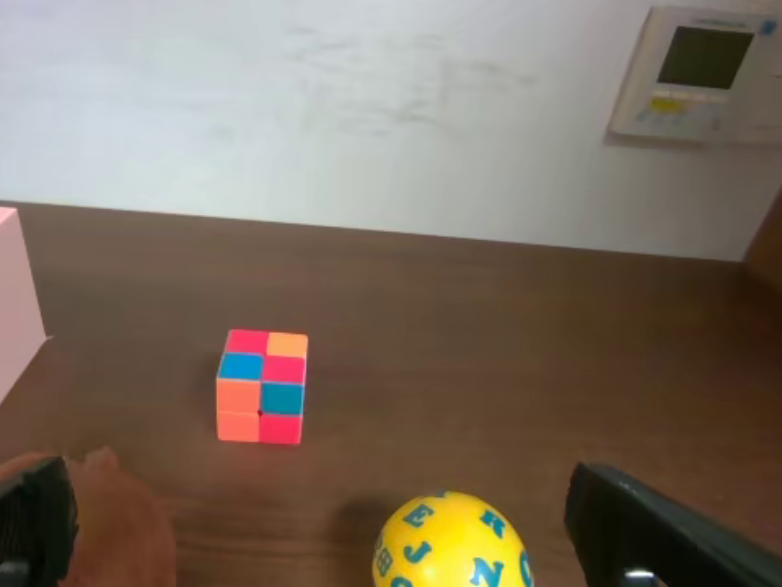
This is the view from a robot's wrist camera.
Looking at the image, how far left or right of the fingertips is the colour cube at pixel column 261, row 377?
1) 0.039 m left
2) 0.039 m right

1

Is the yellow letter ball at pixel column 450, row 545 less than 0.06 m from where the fingers end?
1) No
2) Yes

1

If I'm looking through this camera, how far away is the colour cube at pixel column 261, row 377?
1) 0.181 m
2) 0.306 m
3) 0.063 m
4) 0.107 m

2

